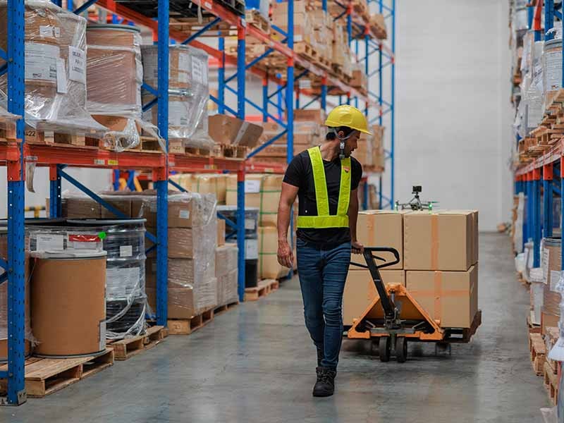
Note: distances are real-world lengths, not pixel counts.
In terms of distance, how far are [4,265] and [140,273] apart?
1.93 metres

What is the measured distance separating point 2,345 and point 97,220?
66.5 inches

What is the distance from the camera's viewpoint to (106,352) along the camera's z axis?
6605 mm

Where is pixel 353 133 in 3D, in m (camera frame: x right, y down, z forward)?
(0.47, -0.51, 5.72)

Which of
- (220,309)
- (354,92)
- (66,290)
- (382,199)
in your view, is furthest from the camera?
(382,199)

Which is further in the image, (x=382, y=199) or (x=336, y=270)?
(x=382, y=199)

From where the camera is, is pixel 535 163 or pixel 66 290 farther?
pixel 535 163

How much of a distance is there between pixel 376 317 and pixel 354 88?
37.2 feet

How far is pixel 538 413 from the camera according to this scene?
17.5 feet

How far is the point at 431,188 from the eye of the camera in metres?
25.0

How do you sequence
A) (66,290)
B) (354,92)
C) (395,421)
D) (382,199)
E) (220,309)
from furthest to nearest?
(382,199), (354,92), (220,309), (66,290), (395,421)

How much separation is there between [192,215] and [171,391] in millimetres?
2570

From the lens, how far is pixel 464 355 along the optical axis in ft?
23.6

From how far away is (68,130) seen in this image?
601cm

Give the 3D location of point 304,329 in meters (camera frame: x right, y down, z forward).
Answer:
(0.22, 1.17, 8.57)

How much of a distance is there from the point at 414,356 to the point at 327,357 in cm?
164

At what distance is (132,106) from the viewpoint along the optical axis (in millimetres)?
7176

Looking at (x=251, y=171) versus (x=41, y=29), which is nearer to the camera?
(x=41, y=29)

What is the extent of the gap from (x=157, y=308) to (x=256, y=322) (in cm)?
127

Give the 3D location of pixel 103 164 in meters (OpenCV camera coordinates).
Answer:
(-1.41, -0.37, 6.86)

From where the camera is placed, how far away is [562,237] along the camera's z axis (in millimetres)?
5648

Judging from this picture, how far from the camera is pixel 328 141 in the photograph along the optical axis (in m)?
5.82

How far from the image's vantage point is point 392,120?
23312 mm
